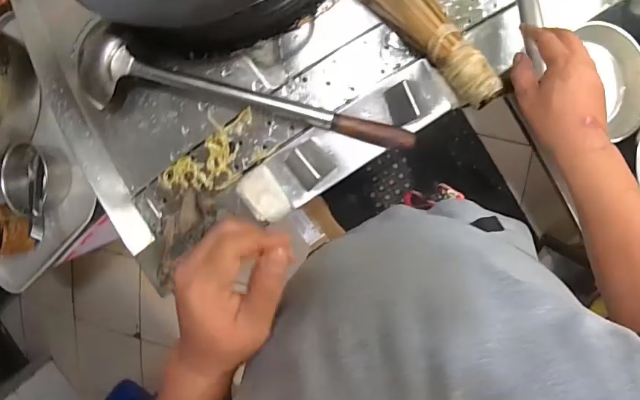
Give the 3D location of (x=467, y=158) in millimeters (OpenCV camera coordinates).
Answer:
(453, -129, 1327)

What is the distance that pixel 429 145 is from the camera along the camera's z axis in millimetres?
1340

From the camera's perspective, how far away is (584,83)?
0.344 meters

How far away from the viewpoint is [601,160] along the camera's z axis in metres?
0.336

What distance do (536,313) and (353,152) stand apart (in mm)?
371

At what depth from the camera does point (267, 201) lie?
614mm

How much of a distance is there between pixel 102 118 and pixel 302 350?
546 mm

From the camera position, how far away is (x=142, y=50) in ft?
2.067

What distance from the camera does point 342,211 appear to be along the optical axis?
136.5 cm

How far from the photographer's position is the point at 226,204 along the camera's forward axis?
2.059 feet

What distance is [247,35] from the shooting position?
0.621 meters

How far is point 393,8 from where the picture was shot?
53.9 cm

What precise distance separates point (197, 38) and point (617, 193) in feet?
1.900

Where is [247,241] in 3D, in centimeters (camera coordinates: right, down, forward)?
(-4.9, 2.8, 30.3)

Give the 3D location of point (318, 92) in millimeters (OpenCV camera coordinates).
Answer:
(-5, -152, 626)
